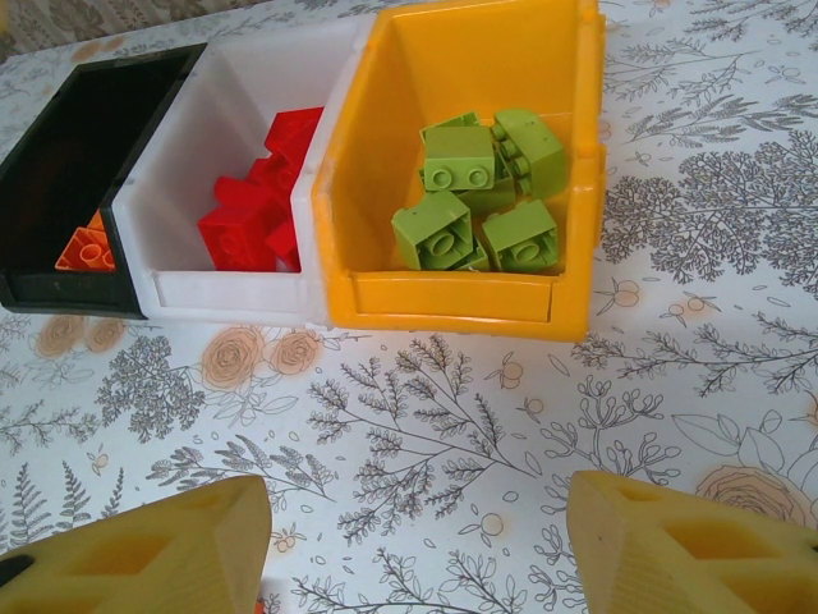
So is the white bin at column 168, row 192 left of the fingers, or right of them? left
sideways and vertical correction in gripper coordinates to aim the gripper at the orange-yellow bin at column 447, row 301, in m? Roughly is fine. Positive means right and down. 0.02, 0.02
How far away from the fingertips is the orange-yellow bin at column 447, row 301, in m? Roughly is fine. 0.14
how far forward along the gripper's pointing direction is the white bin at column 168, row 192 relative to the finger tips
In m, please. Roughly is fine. 0.22
